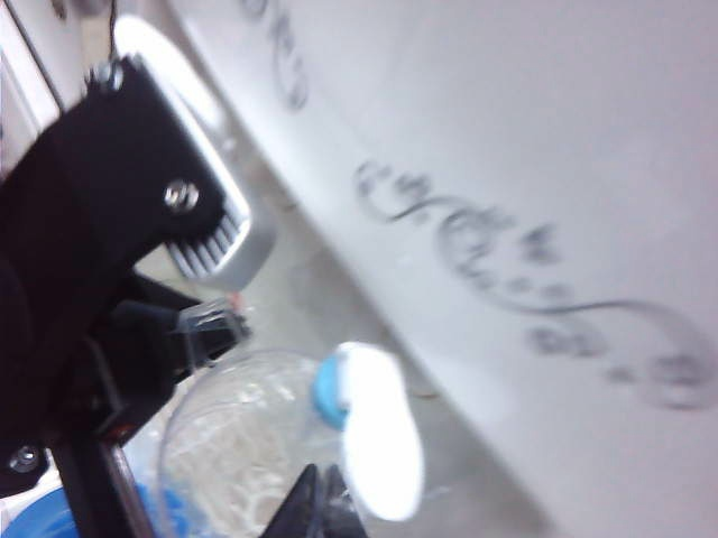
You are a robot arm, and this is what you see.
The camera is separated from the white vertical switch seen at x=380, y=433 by 0.13 metres.
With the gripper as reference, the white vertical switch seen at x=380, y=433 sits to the right.
